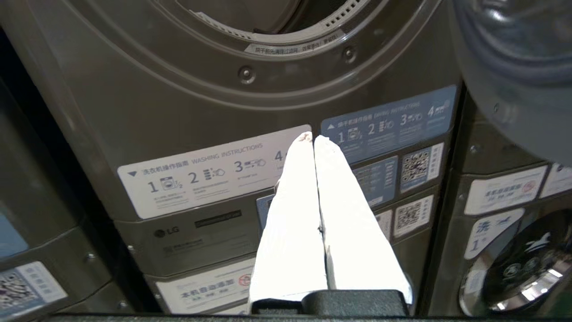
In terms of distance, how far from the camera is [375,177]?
21.88 inches

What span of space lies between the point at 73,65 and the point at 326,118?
334 millimetres

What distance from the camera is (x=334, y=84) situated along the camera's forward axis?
0.46 meters

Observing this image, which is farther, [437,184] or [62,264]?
[437,184]

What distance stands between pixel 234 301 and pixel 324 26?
1.758ft

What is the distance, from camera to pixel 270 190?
19.19 inches

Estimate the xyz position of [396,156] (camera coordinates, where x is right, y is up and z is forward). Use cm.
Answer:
(20.7, 1.2, 55.2)

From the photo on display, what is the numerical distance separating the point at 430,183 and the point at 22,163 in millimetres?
710

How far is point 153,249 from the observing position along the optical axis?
47.8 cm

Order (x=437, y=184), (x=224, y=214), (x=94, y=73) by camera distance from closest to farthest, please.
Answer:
1. (x=94, y=73)
2. (x=224, y=214)
3. (x=437, y=184)

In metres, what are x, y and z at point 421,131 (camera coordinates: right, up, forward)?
(0.255, 0.059, 0.550)

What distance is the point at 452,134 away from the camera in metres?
0.66

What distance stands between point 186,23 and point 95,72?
122 millimetres

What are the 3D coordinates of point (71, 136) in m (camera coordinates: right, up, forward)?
(-0.274, 0.034, 0.371)

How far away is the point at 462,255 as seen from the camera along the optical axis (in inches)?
31.35

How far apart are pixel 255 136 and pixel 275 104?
0.182ft

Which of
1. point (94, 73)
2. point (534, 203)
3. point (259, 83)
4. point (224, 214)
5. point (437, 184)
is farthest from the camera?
point (534, 203)

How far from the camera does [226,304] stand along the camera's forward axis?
0.59 m

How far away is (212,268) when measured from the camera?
1.747ft

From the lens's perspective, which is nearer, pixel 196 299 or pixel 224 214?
pixel 224 214

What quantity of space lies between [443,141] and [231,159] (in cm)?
43.2

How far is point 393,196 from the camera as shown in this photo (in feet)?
1.98
